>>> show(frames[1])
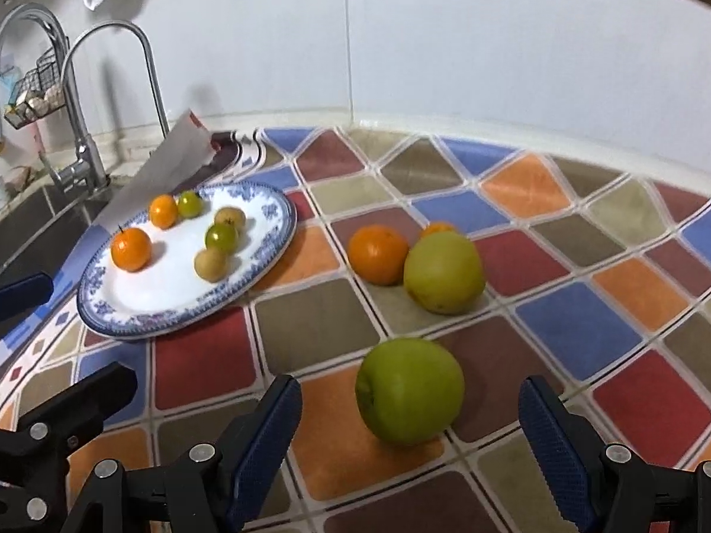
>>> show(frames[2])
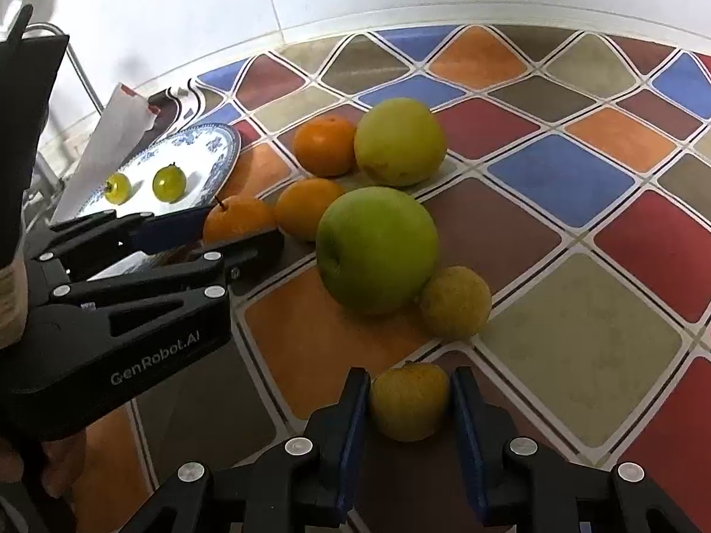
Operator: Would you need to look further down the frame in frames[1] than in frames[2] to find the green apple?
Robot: Yes.
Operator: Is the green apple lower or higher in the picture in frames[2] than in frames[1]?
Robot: Higher.
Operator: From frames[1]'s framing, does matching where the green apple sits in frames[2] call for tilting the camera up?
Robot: No.
